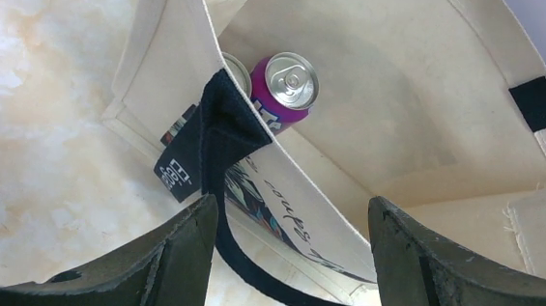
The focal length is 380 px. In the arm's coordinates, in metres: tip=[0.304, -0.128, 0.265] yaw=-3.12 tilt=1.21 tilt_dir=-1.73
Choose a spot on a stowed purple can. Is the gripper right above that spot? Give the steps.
Stowed purple can: at (285, 90)
Spot straight below the gripper: (190, 247)
Offset right in the image: about 0.053 m
Offset up in the image: about 0.126 m
Image right, in the arm's axes = (cos(yaw), sin(yaw)) = (cos(-3.12), sin(-3.12)) = (-1.000, -0.022)
Image up, in the arm's axes = (-sin(yaw), cos(yaw)) = (0.022, -1.000)
Move = offset right * image right + offset up * image up = 0.053 * (-1.000, -0.022) + 0.126 * (0.022, -1.000) = (-0.050, -0.127) m
New position = tip + move = (0.304, -0.128) + (-0.050, -0.127) = (0.254, -0.255) m
Length of the move = sqrt((-0.050)^2 + (-0.127)^2) = 0.136 m
Lined up (within 0.02 m)? 0.136 >= 0.02, so no
